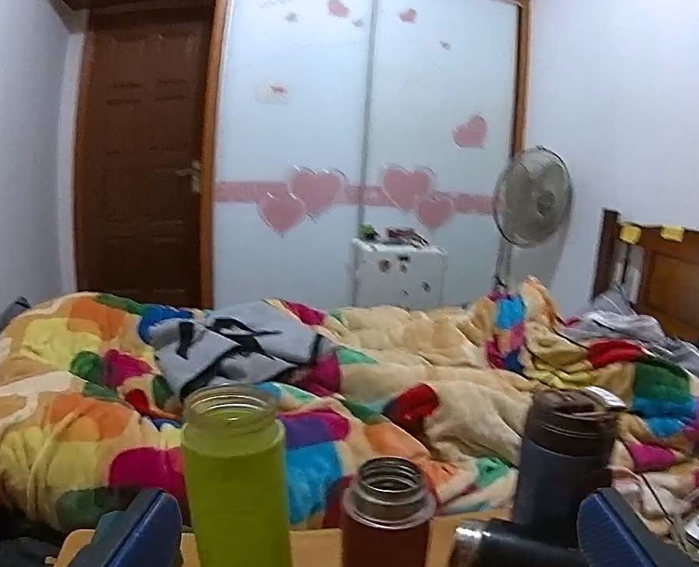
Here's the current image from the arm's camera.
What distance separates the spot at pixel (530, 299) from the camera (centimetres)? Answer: Roughly 108 centimetres.
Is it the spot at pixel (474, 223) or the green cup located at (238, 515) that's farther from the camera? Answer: The spot at pixel (474, 223) is farther.
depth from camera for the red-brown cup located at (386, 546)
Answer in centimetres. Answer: Looks like 26 centimetres.
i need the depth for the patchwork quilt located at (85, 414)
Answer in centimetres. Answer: Depth: 57 centimetres.
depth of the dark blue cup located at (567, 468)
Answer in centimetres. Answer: That's 32 centimetres.
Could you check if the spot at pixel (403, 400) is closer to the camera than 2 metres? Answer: yes
